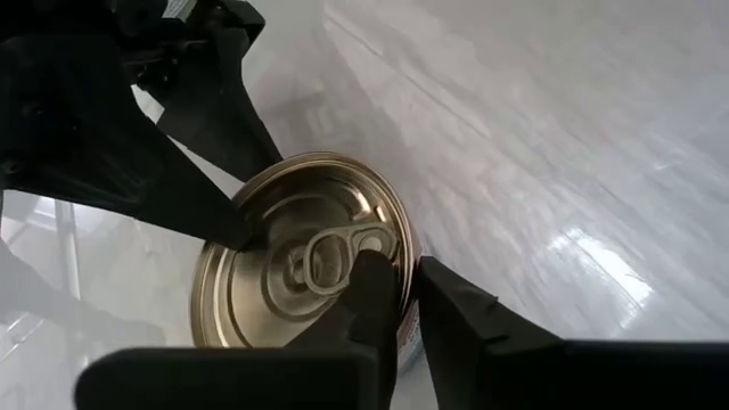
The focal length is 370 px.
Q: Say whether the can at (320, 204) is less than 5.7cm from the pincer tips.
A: yes
